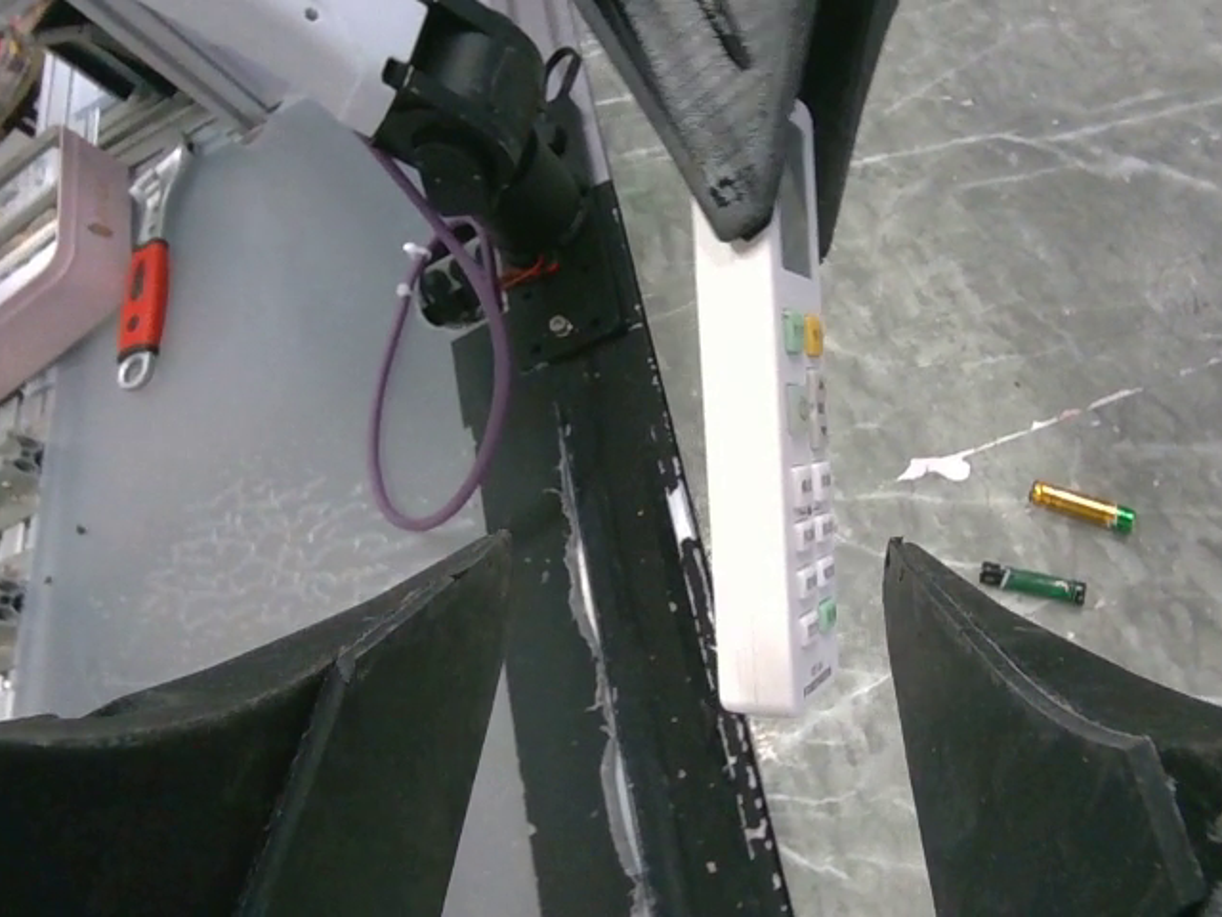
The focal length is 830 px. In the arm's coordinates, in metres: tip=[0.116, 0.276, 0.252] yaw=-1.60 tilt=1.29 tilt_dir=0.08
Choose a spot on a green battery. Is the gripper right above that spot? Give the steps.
Green battery: at (1018, 581)
Where the gripper would land: (768, 607)
Error right in the picture ~ 0.049 m
Error up in the picture ~ 0.047 m
Picture right, in the arm's axes = (cos(yaw), sin(yaw)) = (cos(-1.60), sin(-1.60)) = (-0.029, -1.000)
Picture up, in the arm's axes = (-sin(yaw), cos(yaw)) = (1.000, -0.029)
Move = error right * picture right + error up * picture up = 0.049 * (-0.029, -1.000) + 0.047 * (1.000, -0.029) = (0.046, -0.050) m
New position = tip + move = (0.116, 0.276) + (0.046, -0.050) = (0.162, 0.226) m
Distance to move = sqrt(0.046**2 + (-0.050)**2) = 0.068 m
Lined up (within 0.02 m)? 0.068 >= 0.02, so no
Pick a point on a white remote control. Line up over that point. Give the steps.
White remote control: at (770, 486)
Where the gripper would land: (768, 607)
Error right in the picture ~ 0.004 m
Error up in the picture ~ 0.024 m
Picture right, in the arm's axes = (cos(yaw), sin(yaw)) = (cos(-1.60), sin(-1.60)) = (-0.029, -1.000)
Picture up, in the arm's axes = (-sin(yaw), cos(yaw)) = (1.000, -0.029)
Move = error right * picture right + error up * picture up = 0.004 * (-0.029, -1.000) + 0.024 * (1.000, -0.029) = (0.024, -0.005) m
New position = tip + move = (0.116, 0.276) + (0.024, -0.005) = (0.140, 0.271) m
Distance to move = sqrt(0.024**2 + (-0.005)**2) = 0.025 m
Already lined up (within 0.02 m)? 0.025 >= 0.02, so no
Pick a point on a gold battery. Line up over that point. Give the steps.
Gold battery: at (1074, 505)
Where the gripper would land: (768, 607)
Error right in the picture ~ 0.076 m
Error up in the picture ~ 0.077 m
Picture right, in the arm's axes = (cos(yaw), sin(yaw)) = (cos(-1.60), sin(-1.60)) = (-0.029, -1.000)
Picture up, in the arm's axes = (-sin(yaw), cos(yaw)) = (1.000, -0.029)
Move = error right * picture right + error up * picture up = 0.076 * (-0.029, -1.000) + 0.077 * (1.000, -0.029) = (0.075, -0.078) m
New position = tip + move = (0.116, 0.276) + (0.075, -0.078) = (0.191, 0.198) m
Distance to move = sqrt(0.075**2 + (-0.078)**2) = 0.108 m
Already lined up (within 0.02 m)? 0.108 >= 0.02, so no
